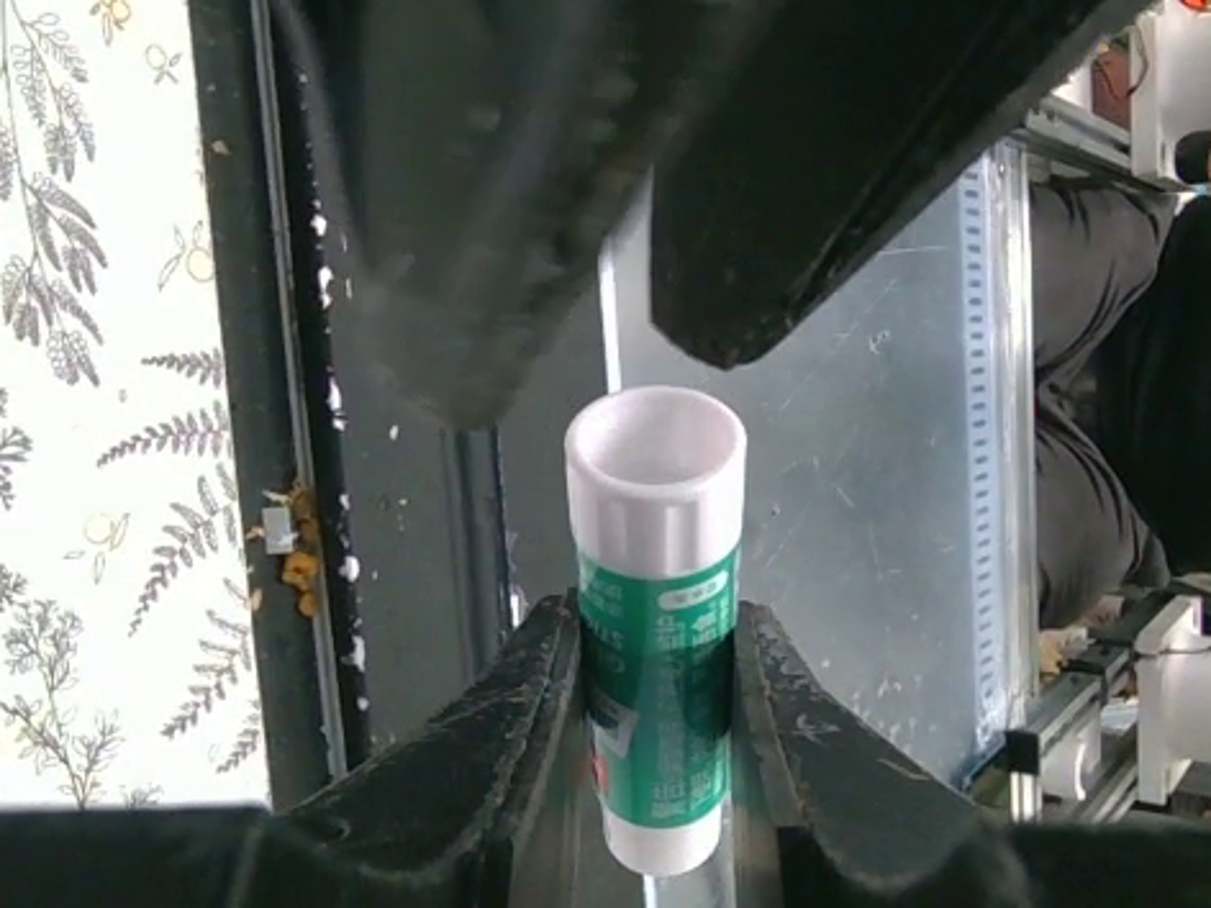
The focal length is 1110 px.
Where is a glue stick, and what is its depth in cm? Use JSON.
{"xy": [658, 437], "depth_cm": 12.0}
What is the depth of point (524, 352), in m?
0.082
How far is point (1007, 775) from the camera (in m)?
0.732
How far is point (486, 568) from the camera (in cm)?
36.9
